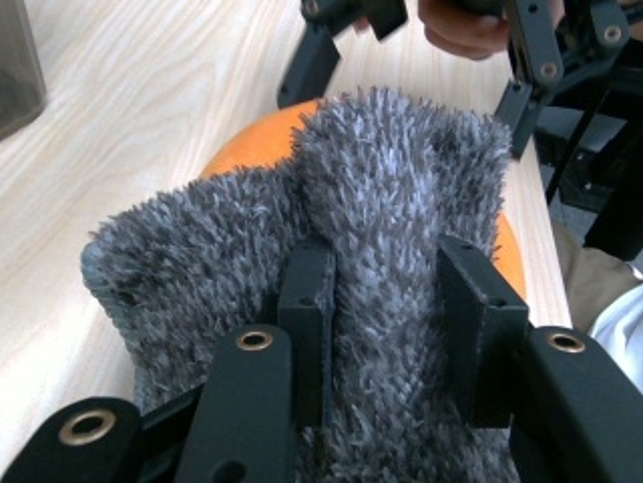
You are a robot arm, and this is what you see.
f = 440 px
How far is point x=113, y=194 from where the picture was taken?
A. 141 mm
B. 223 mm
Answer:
B.
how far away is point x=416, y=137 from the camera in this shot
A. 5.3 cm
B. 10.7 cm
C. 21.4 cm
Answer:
B.
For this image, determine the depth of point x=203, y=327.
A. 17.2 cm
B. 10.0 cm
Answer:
B.
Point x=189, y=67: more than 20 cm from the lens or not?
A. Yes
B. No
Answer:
A.
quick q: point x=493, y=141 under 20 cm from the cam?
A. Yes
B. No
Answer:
A.
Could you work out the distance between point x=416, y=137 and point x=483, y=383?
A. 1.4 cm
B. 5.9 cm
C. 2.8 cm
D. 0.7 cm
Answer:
B.
